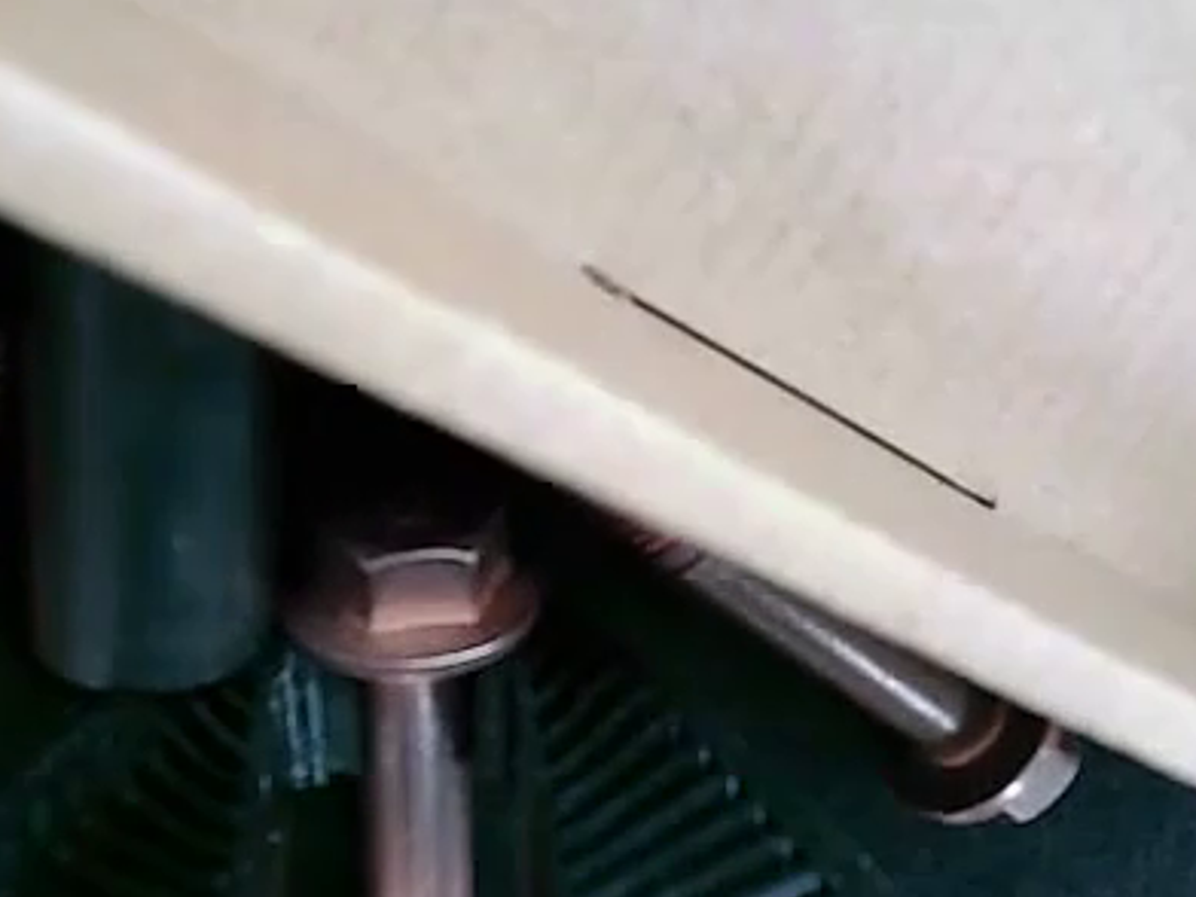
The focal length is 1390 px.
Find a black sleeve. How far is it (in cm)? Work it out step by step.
Position in the image: (147, 495)
Edge pixels: (25, 475), (269, 468)
Size in pixels = √((269 - 25)² + (475 - 468)²) = 244 px
Real size ≈ 1.7 cm
Depth = focal length · real size / size in pixels = 1390 · 1.7 / 244 = 9.7 cm
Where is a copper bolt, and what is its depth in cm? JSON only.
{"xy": [407, 599], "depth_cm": 10.1}
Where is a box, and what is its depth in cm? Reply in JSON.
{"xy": [797, 41], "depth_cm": 10.6}
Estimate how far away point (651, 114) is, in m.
0.11
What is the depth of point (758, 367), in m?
0.12
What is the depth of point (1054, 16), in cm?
11.0
